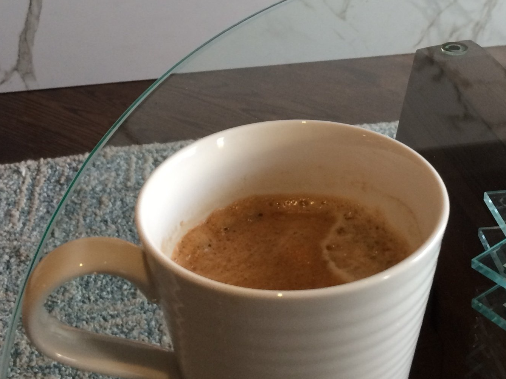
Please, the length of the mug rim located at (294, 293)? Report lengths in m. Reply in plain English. It's 0.086 m long.
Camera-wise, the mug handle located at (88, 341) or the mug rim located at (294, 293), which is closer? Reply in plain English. Should be the mug rim.
